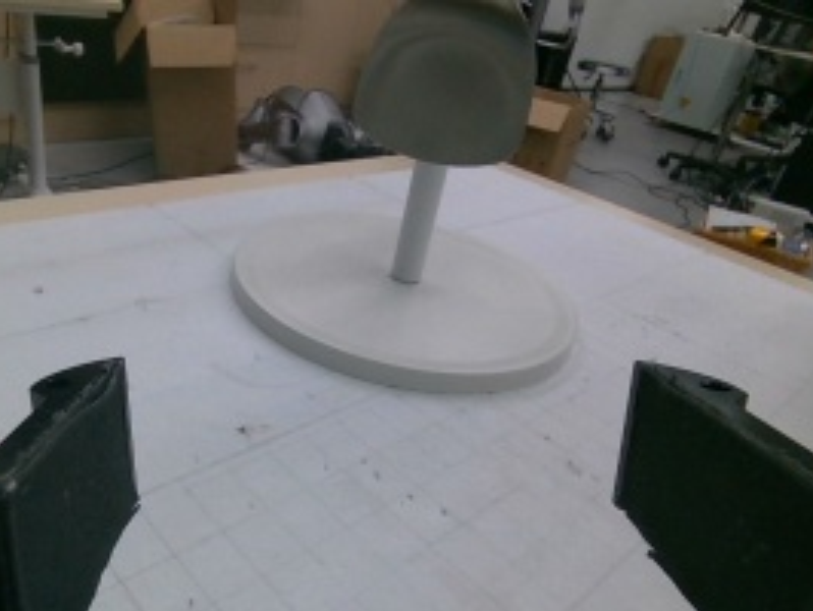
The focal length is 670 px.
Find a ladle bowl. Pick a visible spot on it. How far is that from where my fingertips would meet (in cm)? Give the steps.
Where the fingertips would meet: at (368, 410), depth ≈ 11.4 cm
Ladle bowl: at (444, 74), depth ≈ 32.2 cm
Forward = object depth - fingertip depth = 32.2 - 11.4 = 20.8 cm
Right of the fingertips ≈ 5.5 cm
Down from the fingertips ≈ -15.0 cm
Total distance = √(forward² + right² + down²) = √(20.8² + 5.5² + (-15.0)²) = 26.2 cm
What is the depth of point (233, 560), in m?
0.227
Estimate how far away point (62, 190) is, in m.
2.232
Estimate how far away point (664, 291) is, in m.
0.485
